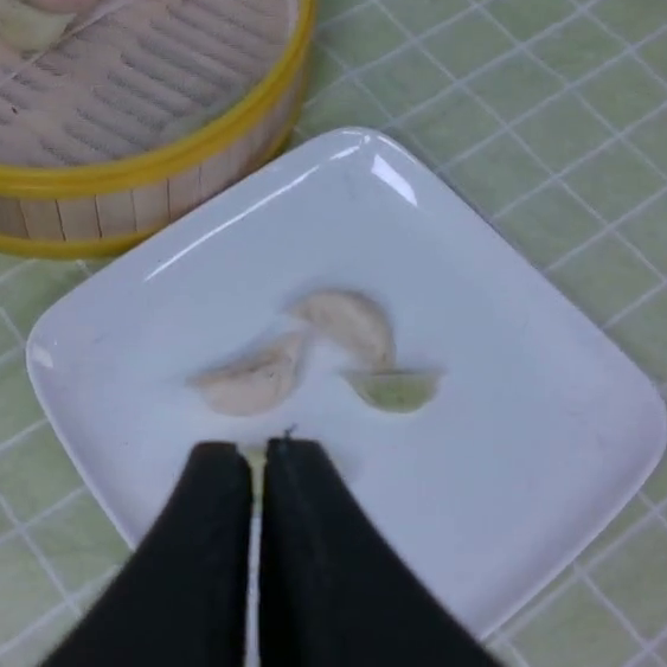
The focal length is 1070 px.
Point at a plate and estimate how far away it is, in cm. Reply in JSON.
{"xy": [493, 479], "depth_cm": 49.0}
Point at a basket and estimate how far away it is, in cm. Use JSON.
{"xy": [51, 212], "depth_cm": 51.3}
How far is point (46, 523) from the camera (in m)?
0.480
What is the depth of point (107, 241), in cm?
54.1
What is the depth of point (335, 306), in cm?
51.1
